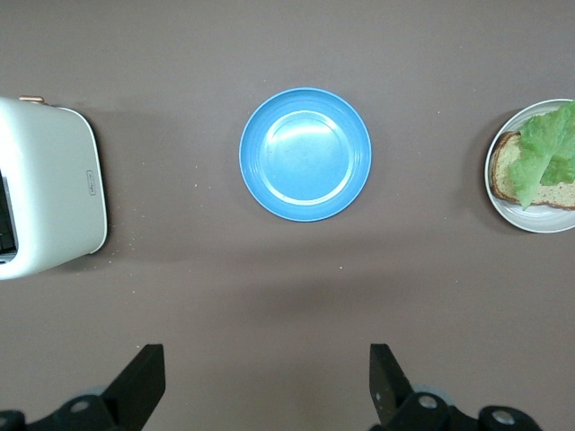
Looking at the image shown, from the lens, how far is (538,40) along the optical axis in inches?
20.20

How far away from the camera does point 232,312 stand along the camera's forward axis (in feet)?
1.947

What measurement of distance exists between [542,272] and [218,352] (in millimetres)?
560

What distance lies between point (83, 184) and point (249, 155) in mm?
245

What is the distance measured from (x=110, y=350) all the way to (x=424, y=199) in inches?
23.55

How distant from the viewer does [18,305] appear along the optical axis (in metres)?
0.603

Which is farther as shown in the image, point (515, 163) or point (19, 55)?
point (19, 55)

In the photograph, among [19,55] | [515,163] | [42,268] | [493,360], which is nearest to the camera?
[42,268]

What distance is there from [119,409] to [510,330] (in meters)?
0.649

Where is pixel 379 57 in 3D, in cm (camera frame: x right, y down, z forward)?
(13.5, -24.5, 52.2)

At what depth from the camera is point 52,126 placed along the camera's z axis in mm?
454

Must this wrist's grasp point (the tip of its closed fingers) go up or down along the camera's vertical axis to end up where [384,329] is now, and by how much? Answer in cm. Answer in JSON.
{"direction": "down", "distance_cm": 12.4}

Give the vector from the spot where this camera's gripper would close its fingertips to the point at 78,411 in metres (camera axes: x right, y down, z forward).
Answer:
(-0.051, -0.006, -0.064)

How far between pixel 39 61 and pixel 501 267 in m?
0.805

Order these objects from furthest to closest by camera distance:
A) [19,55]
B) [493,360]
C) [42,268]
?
[493,360] > [19,55] > [42,268]

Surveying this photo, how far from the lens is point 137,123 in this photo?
0.547 metres

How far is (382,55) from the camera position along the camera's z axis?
52.2 centimetres

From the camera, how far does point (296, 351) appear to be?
601 millimetres

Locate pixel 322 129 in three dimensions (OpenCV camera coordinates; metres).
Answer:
(0.049, -0.137, 0.533)

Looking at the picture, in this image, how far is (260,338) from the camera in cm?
59.9

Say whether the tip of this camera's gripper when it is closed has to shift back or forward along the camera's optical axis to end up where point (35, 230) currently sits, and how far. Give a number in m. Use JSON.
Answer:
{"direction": "forward", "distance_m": 0.254}

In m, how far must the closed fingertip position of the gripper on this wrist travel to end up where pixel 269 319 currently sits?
0.443

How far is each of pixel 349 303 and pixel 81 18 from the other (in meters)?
0.615

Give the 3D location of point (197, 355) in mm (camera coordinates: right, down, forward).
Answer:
(-163, 238, 608)

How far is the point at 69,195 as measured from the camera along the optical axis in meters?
0.471

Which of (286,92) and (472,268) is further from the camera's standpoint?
(472,268)

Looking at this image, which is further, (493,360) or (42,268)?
(493,360)
